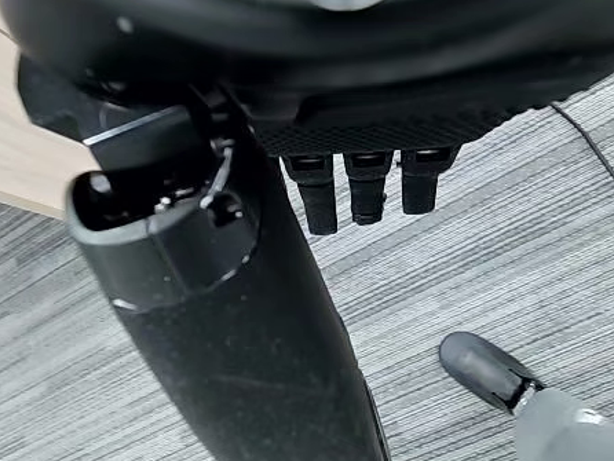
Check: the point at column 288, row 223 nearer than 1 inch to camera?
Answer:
No.
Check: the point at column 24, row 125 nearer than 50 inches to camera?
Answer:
Yes.
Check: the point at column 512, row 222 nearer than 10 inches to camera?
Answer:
No.
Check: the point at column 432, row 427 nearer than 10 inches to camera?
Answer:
No.
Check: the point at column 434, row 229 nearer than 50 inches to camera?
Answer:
Yes.
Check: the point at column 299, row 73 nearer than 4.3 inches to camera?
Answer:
Yes.
